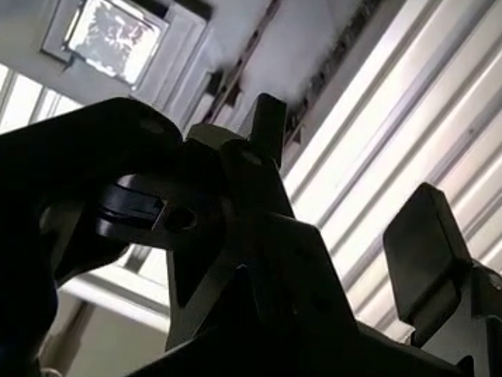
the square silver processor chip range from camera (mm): 246
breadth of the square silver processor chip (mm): 37
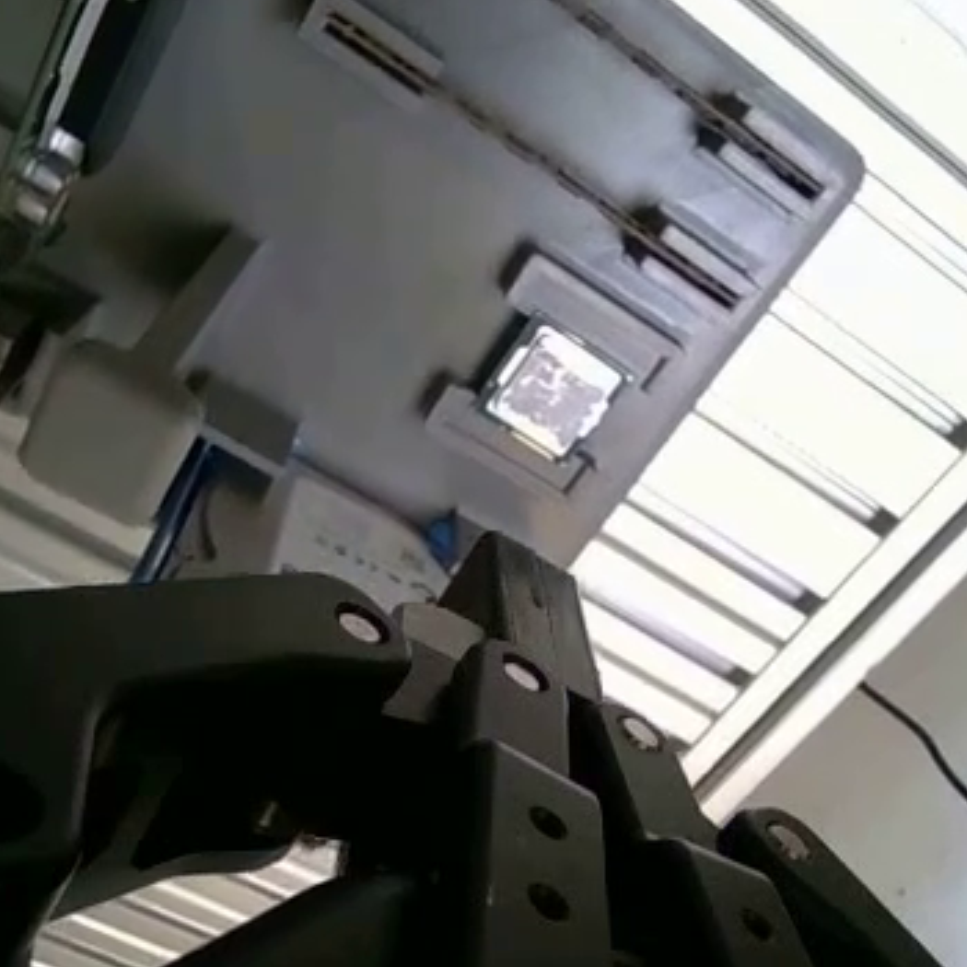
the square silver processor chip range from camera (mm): 340
